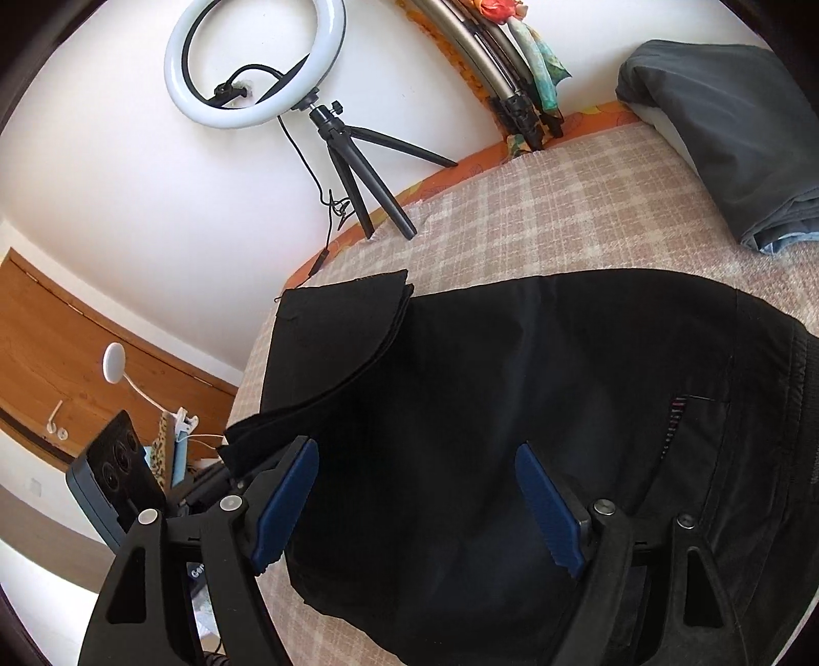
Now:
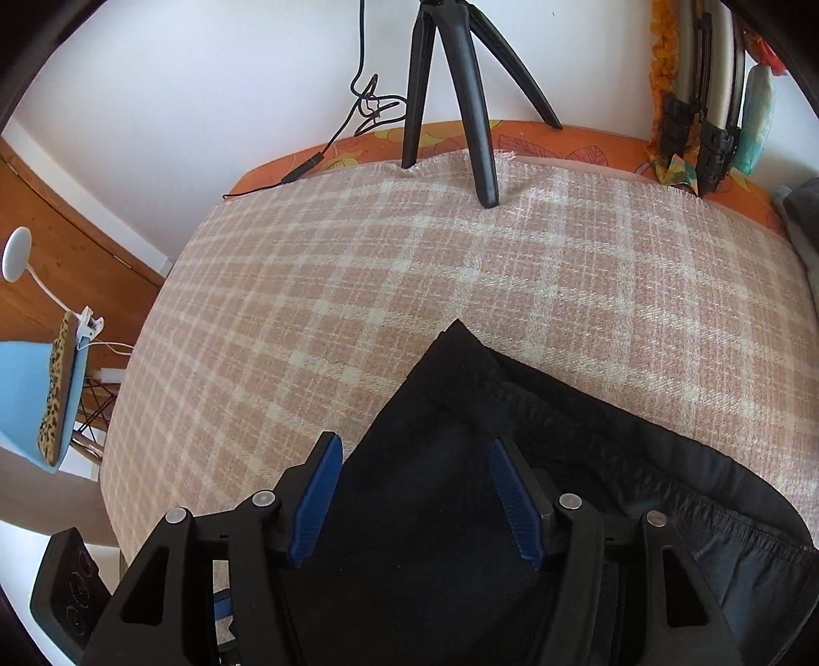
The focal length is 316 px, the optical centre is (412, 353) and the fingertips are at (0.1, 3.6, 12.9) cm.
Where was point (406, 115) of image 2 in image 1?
[354, 206]
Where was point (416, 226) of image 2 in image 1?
[377, 268]
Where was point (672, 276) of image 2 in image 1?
[514, 213]
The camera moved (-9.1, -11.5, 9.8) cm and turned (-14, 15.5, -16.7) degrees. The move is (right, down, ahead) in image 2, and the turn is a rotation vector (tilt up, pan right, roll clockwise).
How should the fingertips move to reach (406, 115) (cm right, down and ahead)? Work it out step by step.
Same point in image 1: (354, 206)
Lens distortion: noticeable, but triangulation still works here
With the camera's turn undone = (354, 206) rotated by (14, -15.5, 16.7) degrees = (312, 52)
Disparity in x = 312 - 406 = -94 px
Pixels from centre = 312 - 412 = -100 px
Depth = (focal length * move right - pixels from centre * move ahead) / disparity = (316 * (-9.1) - (-100) * 9.8) / (-94) = (-2875.6 - (-980)) / (-94) = -1895.6 / (-94) = 20.2 cm
Right of the camera: about -0.5 cm
Down from the camera: about -19.3 cm
From the fingertips = (right, down, depth) - fingertips = (-0.5, -19.3, 20.2) - (0.1, 3.6, 12.9) = (-0.6, -22.9, 7.3) cm
Would the fingertips close on that exact spot? no
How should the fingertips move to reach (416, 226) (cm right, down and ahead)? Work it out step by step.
Same point in image 1: (377, 268)
Lens distortion: small
With the camera's turn undone = (377, 268) rotated by (14, -15.5, 16.7) degrees = (321, 148)
Disparity in x = 321 - 416 = -95 px
Pixels from centre = 321 - 412 = -91 px
Depth = (focal length * move right - pixels from centre * move ahead) / disparity = (316 * (-9.1) - (-91) * 9.8) / (-95) = (-2875.6 - (-891.8)) / (-95) = -1983.8 / (-95) = 20.9 cm
Right of the camera: about 0.3 cm
Down from the camera: about -8.9 cm
From the fingertips = (right, down, depth) - fingertips = (0.3, -8.9, 20.9) - (0.1, 3.6, 12.9) = (0.2, -12.5, 8.0) cm
Would the fingertips close on that exact spot? no
